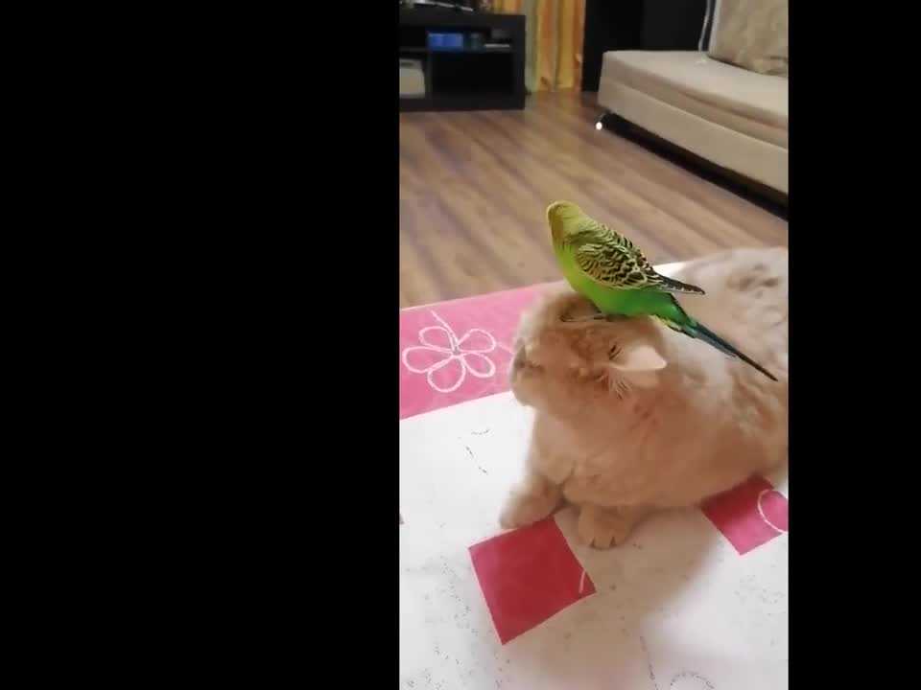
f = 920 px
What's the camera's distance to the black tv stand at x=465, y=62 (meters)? Roughly 4.029 meters.
